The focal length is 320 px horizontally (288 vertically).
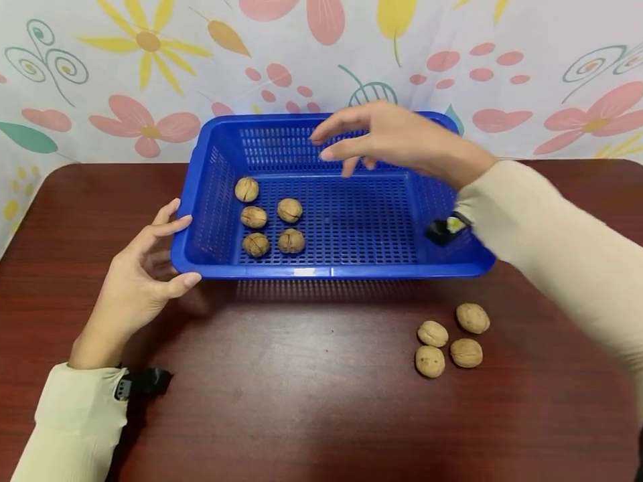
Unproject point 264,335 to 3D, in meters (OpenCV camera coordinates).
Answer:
(-0.072, 0.134, 0.400)

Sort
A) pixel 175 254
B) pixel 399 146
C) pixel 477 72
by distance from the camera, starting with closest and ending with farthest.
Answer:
pixel 399 146 → pixel 175 254 → pixel 477 72

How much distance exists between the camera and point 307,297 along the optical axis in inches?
16.90

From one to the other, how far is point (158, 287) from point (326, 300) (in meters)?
0.205

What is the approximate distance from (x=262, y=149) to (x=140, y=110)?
0.170 metres

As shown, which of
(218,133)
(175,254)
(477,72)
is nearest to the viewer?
(175,254)

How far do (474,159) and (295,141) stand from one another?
28.1 cm

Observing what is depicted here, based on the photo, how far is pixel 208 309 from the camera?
1.364 feet

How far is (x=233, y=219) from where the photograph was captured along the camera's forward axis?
467 millimetres

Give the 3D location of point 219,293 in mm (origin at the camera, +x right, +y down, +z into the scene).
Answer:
(-138, 78, 427)

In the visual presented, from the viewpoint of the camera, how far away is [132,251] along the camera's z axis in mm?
320

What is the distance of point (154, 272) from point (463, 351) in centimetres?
37.1

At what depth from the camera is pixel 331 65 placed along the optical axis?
37.6 centimetres

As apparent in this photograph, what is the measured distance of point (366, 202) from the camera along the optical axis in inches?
19.38

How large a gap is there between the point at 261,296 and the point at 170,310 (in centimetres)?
12.2

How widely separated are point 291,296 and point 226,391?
0.145 metres

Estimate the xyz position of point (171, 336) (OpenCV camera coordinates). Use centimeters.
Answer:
(-19.3, 13.6, 40.2)

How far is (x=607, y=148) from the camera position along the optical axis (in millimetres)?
504

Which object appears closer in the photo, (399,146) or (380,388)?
(399,146)

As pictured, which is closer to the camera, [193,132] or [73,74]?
[73,74]

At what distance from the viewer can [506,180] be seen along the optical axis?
0.884 feet

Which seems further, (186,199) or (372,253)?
(372,253)

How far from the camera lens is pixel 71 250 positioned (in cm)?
47.2
